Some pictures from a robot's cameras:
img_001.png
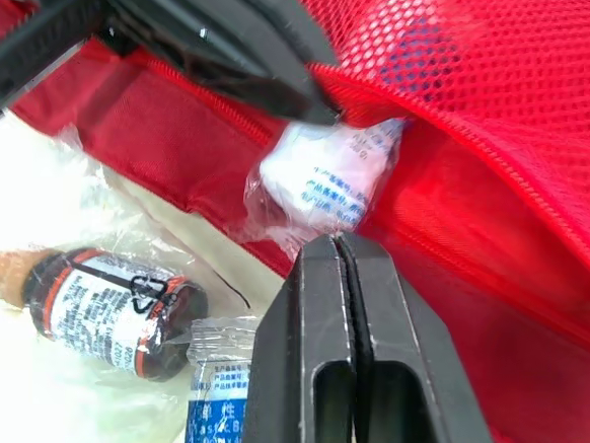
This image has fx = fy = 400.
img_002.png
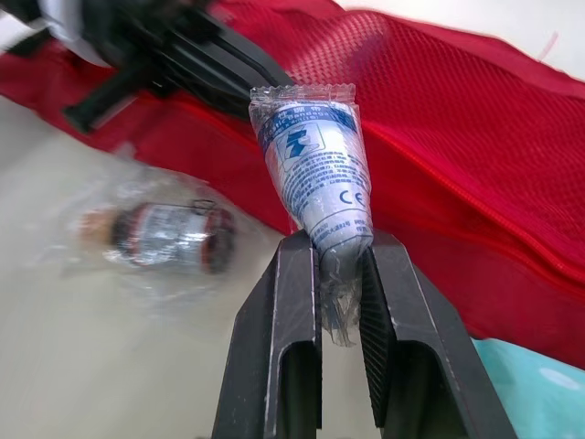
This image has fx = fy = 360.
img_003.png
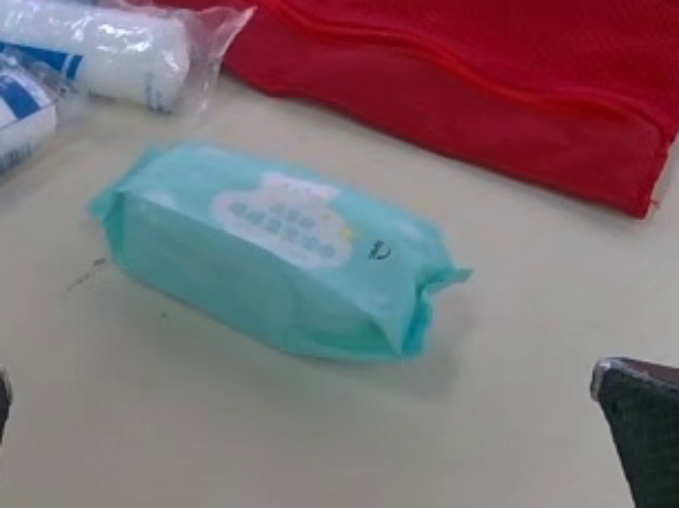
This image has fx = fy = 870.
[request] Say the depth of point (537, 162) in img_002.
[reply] 6.7 inches
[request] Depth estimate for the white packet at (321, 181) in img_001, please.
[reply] 4.3 inches
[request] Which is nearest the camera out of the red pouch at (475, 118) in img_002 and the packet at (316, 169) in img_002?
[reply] The packet
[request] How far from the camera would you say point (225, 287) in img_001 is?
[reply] 5.0 inches
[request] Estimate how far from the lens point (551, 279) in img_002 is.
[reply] 5.3 inches
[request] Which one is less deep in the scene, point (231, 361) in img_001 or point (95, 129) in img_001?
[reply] Point (231, 361) in img_001
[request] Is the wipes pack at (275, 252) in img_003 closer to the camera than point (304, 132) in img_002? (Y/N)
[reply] N
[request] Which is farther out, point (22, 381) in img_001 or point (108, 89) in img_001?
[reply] Point (108, 89) in img_001
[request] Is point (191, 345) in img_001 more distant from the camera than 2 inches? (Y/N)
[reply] Y
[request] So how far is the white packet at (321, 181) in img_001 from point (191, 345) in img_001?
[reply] 2.4 inches
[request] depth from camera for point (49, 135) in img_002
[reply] 8.3 inches
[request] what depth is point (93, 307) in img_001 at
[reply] 4.5 inches
